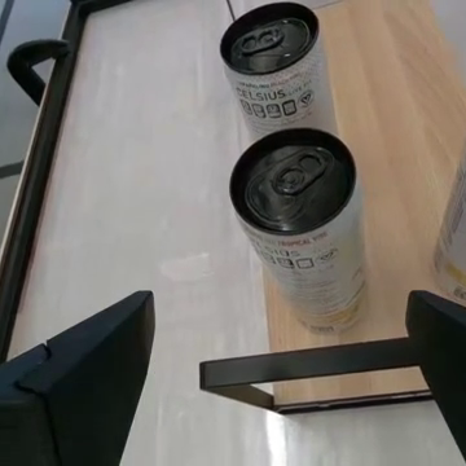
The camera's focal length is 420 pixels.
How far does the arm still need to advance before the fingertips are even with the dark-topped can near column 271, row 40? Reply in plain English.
The forward offset of the dark-topped can near column 271, row 40 from the gripper's fingertips along the gripper's axis is 5.7 in.
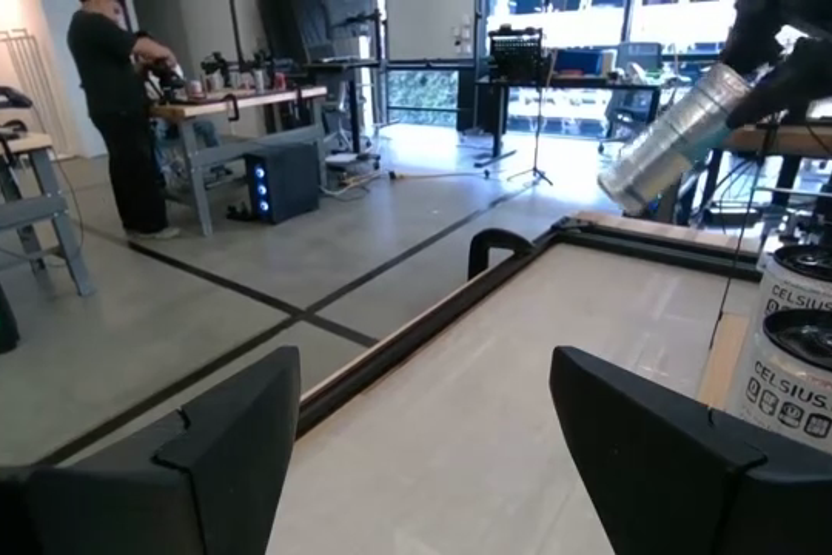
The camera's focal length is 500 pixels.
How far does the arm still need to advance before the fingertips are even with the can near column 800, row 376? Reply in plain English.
The forward offset of the can near column 800, row 376 from the gripper's fingertips along the gripper's axis is 3.2 in.
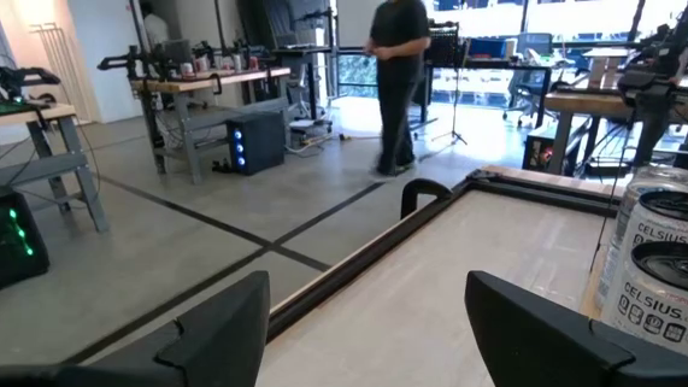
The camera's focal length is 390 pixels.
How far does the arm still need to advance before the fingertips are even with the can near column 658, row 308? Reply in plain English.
The forward offset of the can near column 658, row 308 from the gripper's fingertips along the gripper's axis is 3.2 in.
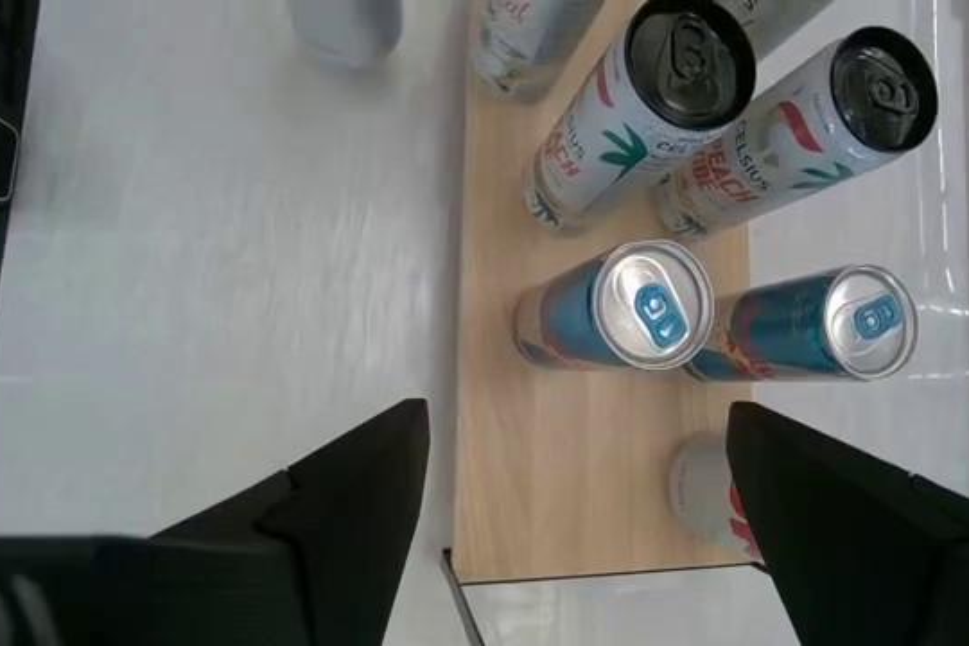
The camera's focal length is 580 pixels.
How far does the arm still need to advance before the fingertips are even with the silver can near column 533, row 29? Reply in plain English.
The forward offset of the silver can near column 533, row 29 from the gripper's fingertips along the gripper's axis is 10.0 in.
